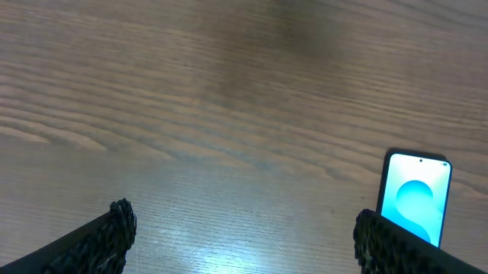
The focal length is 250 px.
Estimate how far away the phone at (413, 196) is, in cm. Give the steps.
Real span: about 7.5 cm
Opposite edges: (379, 191), (446, 202)
Span in the image = sqrt((446 - 379)^2 + (202 - 191)^2) = 68 px
Distance from the camera = focal length * real span / span in the image = 250 * 7.5 / 68 = 27.6 cm
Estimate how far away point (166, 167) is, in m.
0.268
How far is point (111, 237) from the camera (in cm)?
8.6
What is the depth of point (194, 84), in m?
0.271
